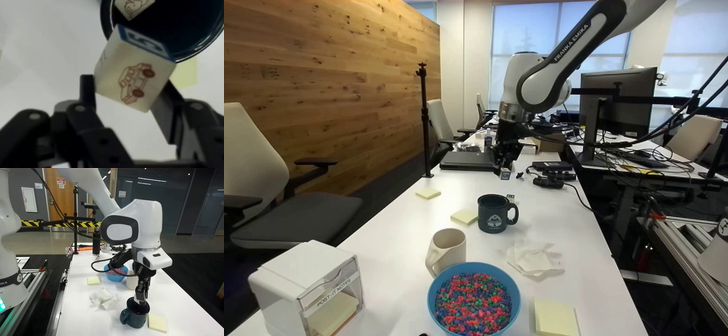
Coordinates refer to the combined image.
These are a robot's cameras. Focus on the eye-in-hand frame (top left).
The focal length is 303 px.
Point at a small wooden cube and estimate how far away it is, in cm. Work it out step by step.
Location: (133, 73)
Endpoints: (118, 101), (149, 37)
Apparent size = sqrt((149 - 118)^2 + (101 - 37)^2) = 71 px
Actual size ≈ 3.7 cm
Distance from the camera = focal length * actual size / apparent size = 303 * 3.7 / 71 = 15.8 cm
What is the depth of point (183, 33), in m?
0.270
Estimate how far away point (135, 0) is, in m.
0.275
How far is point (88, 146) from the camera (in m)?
0.094
